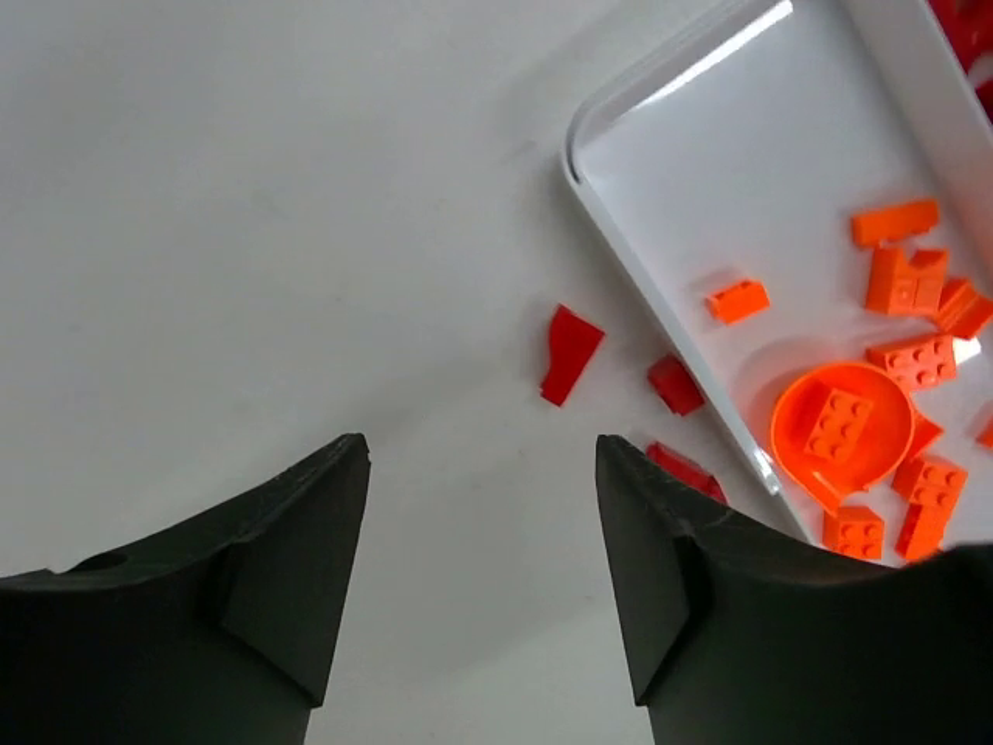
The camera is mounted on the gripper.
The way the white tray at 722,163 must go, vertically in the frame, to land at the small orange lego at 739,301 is down.
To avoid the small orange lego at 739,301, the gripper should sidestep left.
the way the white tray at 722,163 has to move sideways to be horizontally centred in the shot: left.
